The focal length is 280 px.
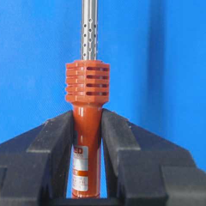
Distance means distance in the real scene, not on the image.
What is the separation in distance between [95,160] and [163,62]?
0.093 m

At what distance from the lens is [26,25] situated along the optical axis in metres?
0.217

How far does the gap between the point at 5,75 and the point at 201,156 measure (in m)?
0.160

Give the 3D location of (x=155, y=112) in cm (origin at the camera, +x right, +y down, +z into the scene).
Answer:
(3.8, 0.7, 20.5)

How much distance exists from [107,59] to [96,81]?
0.068m

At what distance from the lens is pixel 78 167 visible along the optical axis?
155mm

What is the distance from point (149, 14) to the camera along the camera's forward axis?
0.209 m

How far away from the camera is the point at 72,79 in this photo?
0.152 metres

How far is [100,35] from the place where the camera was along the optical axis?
0.699ft

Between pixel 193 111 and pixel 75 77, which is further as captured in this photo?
pixel 193 111

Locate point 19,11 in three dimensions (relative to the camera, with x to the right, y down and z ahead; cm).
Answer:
(-6.6, -7.2, 21.8)

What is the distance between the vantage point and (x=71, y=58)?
0.693 ft

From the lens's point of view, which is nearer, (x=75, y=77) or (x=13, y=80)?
(x=75, y=77)

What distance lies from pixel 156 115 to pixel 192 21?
2.87 inches

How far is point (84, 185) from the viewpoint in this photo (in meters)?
0.154

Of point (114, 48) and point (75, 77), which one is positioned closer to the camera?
point (75, 77)

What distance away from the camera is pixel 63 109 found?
21.1 centimetres

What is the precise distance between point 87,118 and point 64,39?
8.5 centimetres

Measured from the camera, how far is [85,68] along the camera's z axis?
0.147 metres

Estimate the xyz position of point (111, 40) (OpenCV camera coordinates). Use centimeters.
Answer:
(0.6, -4.8, 21.2)

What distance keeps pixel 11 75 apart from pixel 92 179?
0.112 metres
